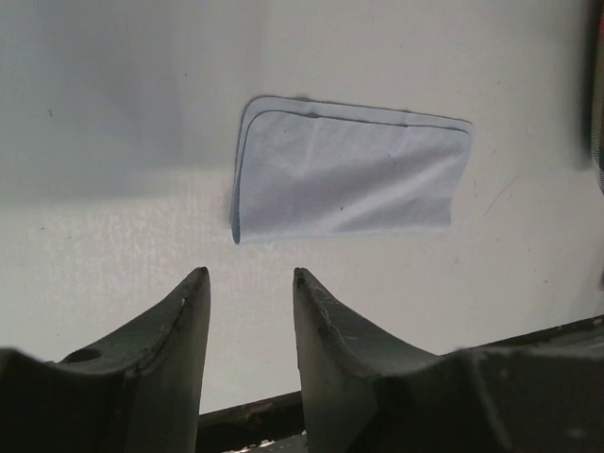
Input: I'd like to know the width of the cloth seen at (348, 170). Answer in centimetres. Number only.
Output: 6.8
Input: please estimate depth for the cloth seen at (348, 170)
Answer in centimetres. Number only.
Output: 20.8
